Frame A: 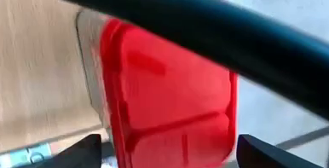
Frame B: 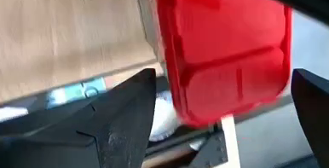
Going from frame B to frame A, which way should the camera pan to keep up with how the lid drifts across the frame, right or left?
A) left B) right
A

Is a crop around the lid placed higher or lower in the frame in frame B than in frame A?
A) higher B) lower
A

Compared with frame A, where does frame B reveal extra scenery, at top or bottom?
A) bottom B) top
A

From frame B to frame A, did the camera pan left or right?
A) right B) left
A

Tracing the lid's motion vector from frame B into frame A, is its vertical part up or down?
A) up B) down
B

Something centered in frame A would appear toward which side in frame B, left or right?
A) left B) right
B

